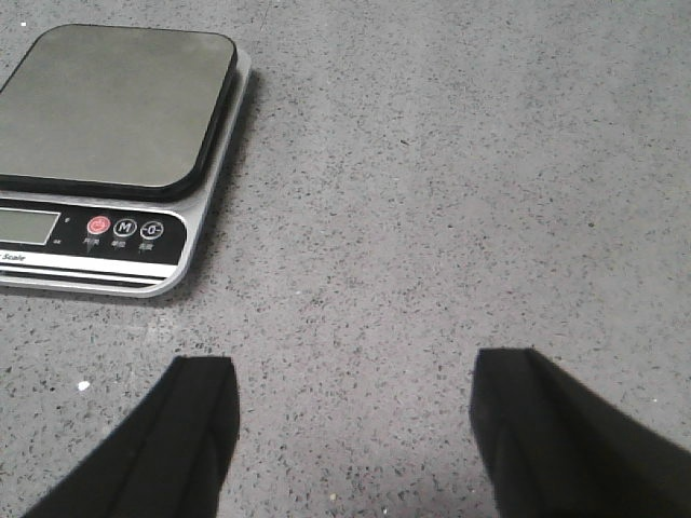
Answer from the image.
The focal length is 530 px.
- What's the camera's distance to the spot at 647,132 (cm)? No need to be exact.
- 37 centimeters.
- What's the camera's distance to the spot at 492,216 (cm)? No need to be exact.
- 33 centimeters.
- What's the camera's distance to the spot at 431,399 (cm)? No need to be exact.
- 26 centimeters.
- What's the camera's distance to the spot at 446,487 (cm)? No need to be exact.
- 24 centimeters.
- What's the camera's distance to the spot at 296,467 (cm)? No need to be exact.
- 24 centimeters.
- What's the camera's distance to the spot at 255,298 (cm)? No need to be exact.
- 29 centimeters.
